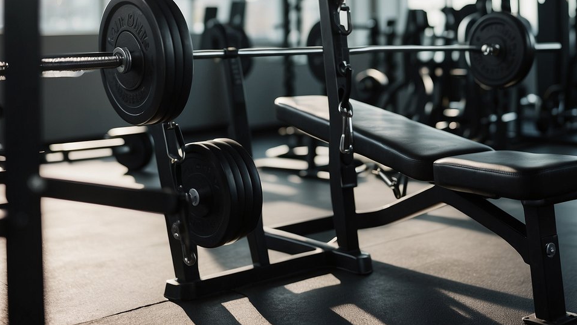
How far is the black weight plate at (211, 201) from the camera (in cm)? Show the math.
Edge pixels: (203, 142), (213, 248)
Physical size: about 34.3 cm
Size in pixels = sqrt((213 - 203)^2 + (248 - 142)^2) = 106 px
Focal length: about 690 px
Depth = focal length * physical size / size in pixels = 690 * 34.3 / 106 = 223.3 cm
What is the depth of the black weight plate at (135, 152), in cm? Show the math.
Edge pixels: (112, 152), (153, 152)
Physical size: about 29.6 cm
Size in pixels = 153 - 112 = 41 px
Depth = focal length * physical size / size in pixels = 690 * 29.6 / 41 = 498.1 cm
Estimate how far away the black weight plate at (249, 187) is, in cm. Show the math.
Edge pixels: (227, 138), (251, 232)
Physical size: about 31.1 cm
Size in pixels = sqrt((251 - 227)^2 + (232 - 138)^2) = 97 px
Depth = focal length * physical size / size in pixels = 690 * 31.1 / 97 = 221.2 cm
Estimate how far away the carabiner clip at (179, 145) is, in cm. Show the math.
Edge pixels: (171, 121), (178, 163)
Physical size: about 13.6 cm
Size in pixels = sqrt((178 - 171)^2 + (163 - 121)^2) = 43 px
Depth = focal length * physical size / size in pixels = 690 * 13.6 / 43 = 218.2 cm
